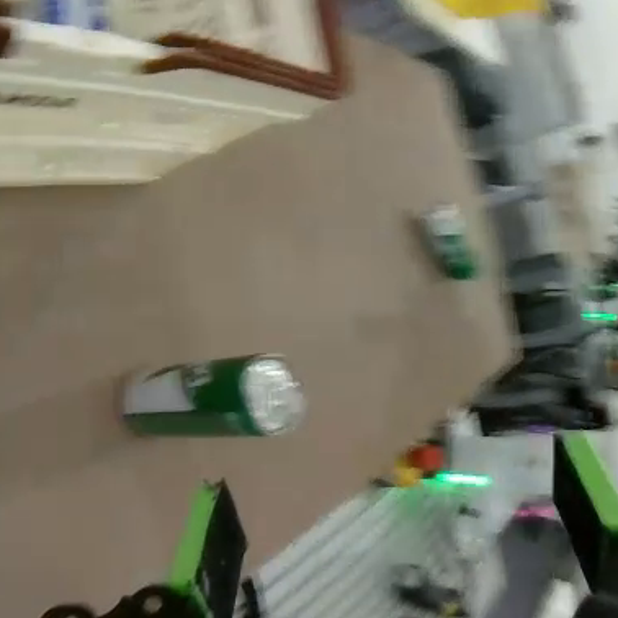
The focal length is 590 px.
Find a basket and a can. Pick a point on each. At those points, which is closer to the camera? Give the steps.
Basket: pixel (216, 51), depth ≈ 24.9 cm
Can: pixel (231, 396), depth ≈ 35.6 cm
Compare the depths: 24.9 < 35.6
Closer: basket
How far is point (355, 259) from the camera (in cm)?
79.4
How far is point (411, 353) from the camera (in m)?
0.898
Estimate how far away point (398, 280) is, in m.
0.904
